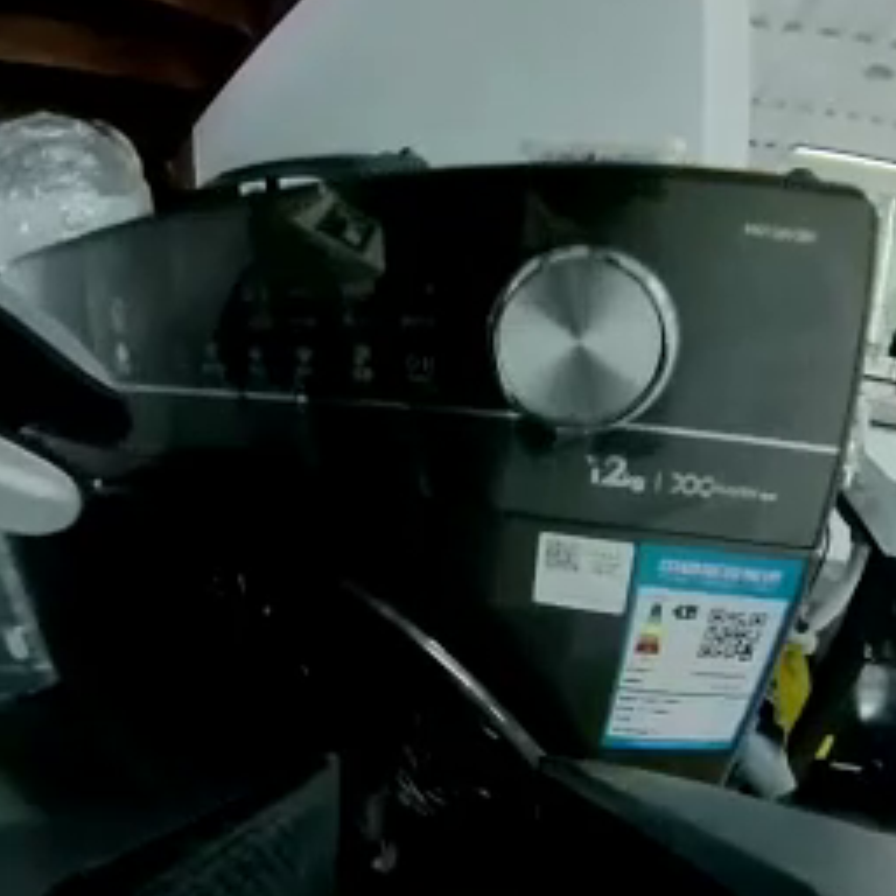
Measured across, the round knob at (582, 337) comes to 64 millimeters.
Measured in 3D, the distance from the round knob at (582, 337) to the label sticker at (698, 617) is 128 millimeters.
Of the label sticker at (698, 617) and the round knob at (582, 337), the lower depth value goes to the round knob.
